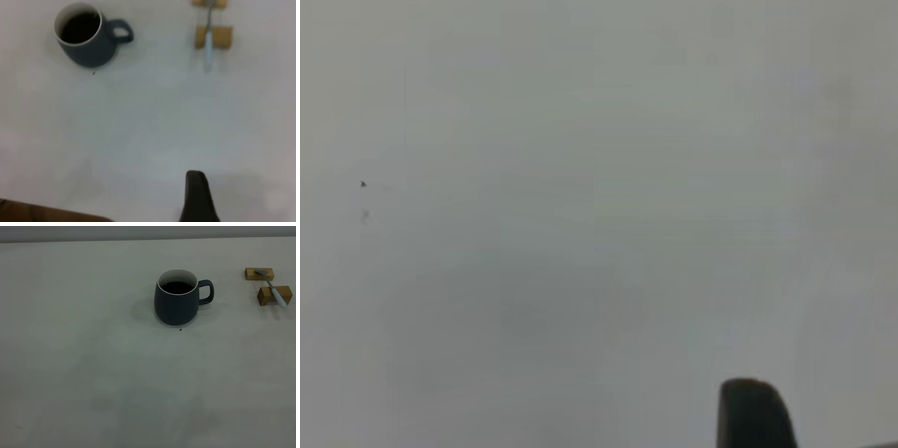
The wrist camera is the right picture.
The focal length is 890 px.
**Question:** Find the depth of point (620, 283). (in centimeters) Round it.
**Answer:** 51

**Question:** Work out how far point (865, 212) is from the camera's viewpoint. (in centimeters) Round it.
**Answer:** 52

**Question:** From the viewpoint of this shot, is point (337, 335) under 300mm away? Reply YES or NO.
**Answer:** NO

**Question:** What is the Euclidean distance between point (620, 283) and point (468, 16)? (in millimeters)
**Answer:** 219

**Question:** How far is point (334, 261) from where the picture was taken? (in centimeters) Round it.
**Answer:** 52

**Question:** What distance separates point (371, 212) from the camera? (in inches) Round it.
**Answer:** 21

